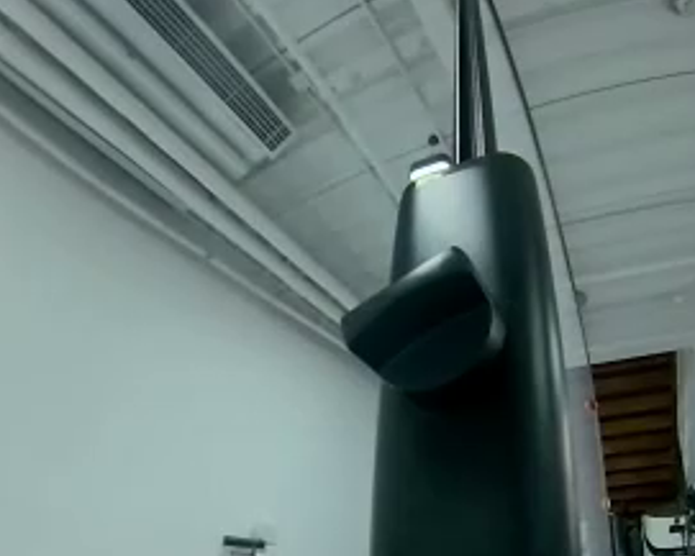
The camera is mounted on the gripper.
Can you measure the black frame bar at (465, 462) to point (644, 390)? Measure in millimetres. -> Going straight from the black frame bar at (465, 462) to point (644, 390) covers 3827 millimetres.
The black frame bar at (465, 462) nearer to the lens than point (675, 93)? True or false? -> True
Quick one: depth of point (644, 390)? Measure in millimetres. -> From the lens, point (644, 390) is about 2721 millimetres away.
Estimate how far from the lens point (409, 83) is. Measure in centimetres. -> Along the camera's viewing axis, point (409, 83) is 165.3 centimetres out.
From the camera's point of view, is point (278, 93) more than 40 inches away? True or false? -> True
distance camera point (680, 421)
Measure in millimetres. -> The estimated depth of point (680, 421) from the camera is 2535 millimetres.
